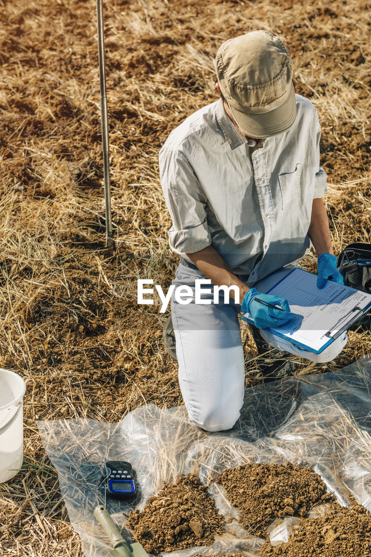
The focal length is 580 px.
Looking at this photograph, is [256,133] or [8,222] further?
[8,222]

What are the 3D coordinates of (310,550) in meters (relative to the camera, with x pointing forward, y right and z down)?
(1.89, 0.41, 0.89)

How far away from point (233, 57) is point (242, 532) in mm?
1664

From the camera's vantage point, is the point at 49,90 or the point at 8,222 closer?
the point at 8,222

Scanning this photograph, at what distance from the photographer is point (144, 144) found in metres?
3.92

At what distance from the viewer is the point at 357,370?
8.62ft

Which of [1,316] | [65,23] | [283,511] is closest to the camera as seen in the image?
[283,511]

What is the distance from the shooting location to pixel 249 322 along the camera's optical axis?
7.89 ft

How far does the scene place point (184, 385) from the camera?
245 centimetres

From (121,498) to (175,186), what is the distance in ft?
3.98

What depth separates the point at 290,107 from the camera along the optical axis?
2.14 metres

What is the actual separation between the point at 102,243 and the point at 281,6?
2.91 meters

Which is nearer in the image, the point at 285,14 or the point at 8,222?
the point at 8,222

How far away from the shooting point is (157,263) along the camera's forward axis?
3.31 m

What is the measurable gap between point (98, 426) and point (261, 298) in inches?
34.1

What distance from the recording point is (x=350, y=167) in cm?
377

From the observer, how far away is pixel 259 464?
2.20 metres

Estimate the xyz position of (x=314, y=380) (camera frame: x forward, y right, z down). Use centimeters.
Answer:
(259, 58, 46)

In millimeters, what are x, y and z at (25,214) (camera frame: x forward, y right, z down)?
(3479, -961, -382)

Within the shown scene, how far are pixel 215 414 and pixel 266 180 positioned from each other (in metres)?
0.99

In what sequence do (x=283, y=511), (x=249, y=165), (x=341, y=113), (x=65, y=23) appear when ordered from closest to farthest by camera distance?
1. (x=283, y=511)
2. (x=249, y=165)
3. (x=341, y=113)
4. (x=65, y=23)

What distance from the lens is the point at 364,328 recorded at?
2.89 meters

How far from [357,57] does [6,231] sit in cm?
295
